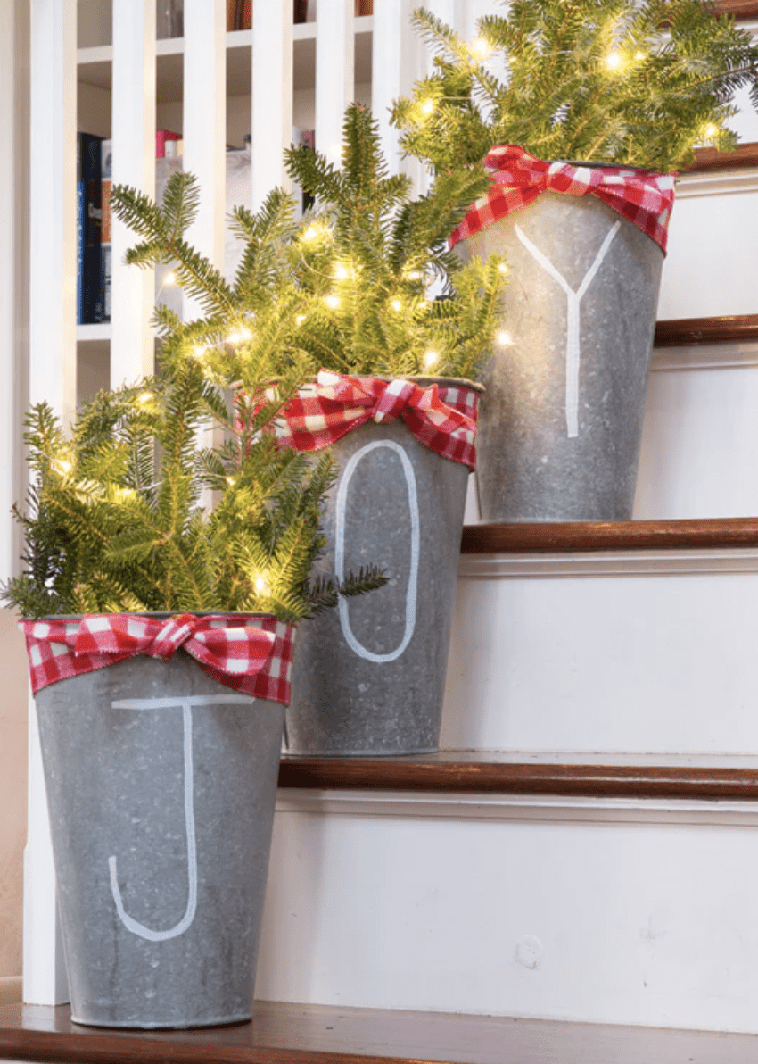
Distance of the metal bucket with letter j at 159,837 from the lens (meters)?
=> 1.48
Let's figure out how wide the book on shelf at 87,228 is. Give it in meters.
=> 0.03
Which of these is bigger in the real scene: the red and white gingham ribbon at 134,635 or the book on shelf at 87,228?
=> book on shelf
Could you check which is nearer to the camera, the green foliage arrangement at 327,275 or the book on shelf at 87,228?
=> green foliage arrangement
